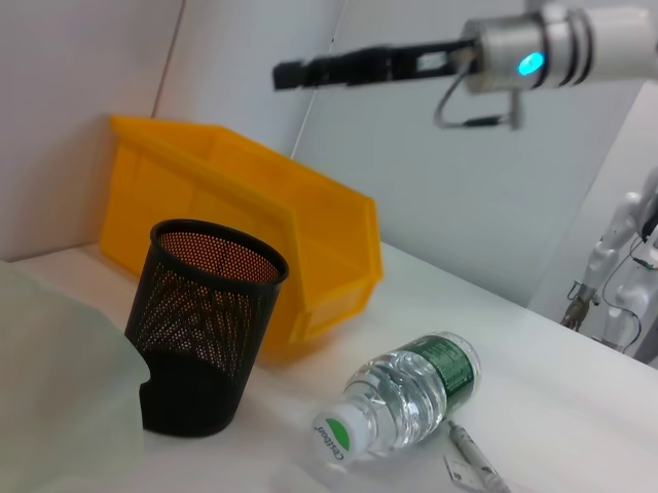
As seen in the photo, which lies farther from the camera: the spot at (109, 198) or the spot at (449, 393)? the spot at (109, 198)
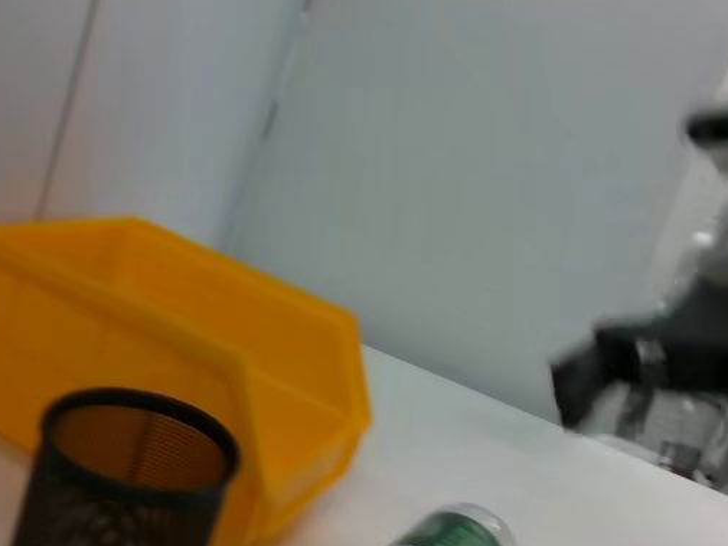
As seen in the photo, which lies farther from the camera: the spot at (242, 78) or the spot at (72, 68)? the spot at (242, 78)
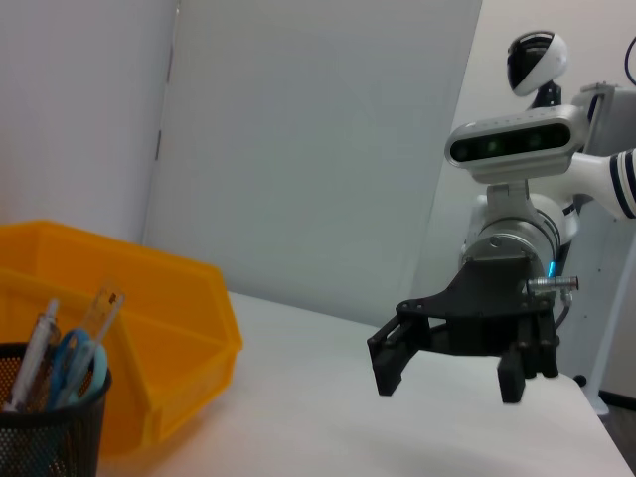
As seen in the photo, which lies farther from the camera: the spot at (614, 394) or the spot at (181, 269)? the spot at (614, 394)
